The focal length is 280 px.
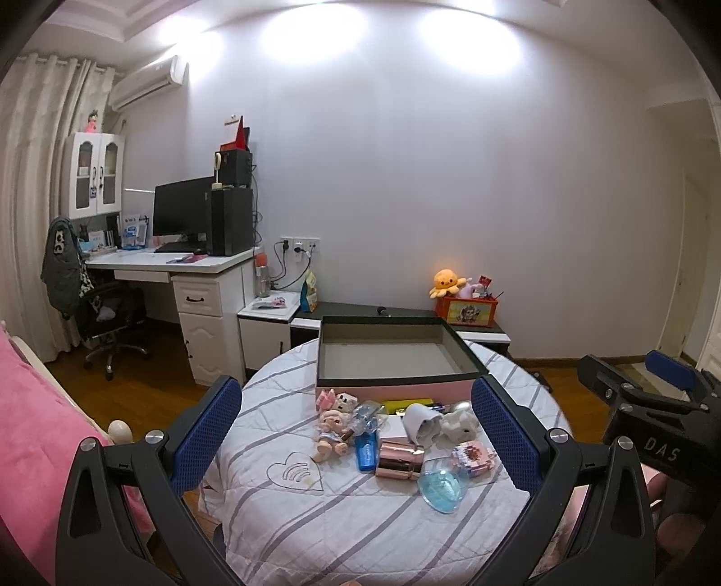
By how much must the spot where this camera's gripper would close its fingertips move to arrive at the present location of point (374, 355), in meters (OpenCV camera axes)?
(0.042, 0.084, 0.425)

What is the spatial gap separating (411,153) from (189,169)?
4.895 ft

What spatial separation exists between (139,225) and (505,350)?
8.819ft

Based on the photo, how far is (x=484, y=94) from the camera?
4.059 ft

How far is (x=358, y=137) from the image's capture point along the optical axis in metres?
1.412

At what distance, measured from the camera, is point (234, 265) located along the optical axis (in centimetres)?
135.5

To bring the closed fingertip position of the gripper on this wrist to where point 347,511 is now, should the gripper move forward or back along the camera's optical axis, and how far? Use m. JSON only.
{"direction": "forward", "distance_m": 0.101}

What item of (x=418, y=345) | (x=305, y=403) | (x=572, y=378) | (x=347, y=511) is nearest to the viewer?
(x=347, y=511)

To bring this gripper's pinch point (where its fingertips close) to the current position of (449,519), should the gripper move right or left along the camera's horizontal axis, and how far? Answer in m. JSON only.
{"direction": "right", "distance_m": 0.103}

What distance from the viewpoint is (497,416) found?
0.085 m

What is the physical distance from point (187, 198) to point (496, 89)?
2.080 meters

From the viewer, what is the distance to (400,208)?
59.83 inches

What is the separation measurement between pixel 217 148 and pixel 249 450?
72.68 inches

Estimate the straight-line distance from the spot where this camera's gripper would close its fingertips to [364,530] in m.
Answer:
0.217

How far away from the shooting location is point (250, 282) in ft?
5.026

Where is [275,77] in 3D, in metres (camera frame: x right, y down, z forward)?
(-0.504, -1.403, 1.316)

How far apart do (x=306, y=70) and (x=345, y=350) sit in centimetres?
170.9

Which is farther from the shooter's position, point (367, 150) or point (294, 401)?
point (367, 150)

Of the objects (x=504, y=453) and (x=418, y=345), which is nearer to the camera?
(x=504, y=453)

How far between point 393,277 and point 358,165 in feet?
2.276

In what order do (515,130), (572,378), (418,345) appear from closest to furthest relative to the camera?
(418,345)
(515,130)
(572,378)

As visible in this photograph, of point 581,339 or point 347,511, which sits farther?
point 581,339

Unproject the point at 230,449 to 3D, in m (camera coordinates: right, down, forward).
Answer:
(-0.164, 0.202, 0.301)

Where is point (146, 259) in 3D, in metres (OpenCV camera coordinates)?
(-1.227, -0.218, 1.302)

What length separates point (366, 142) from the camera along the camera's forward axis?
1.416 m

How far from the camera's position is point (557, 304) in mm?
1580

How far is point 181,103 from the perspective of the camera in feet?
4.575
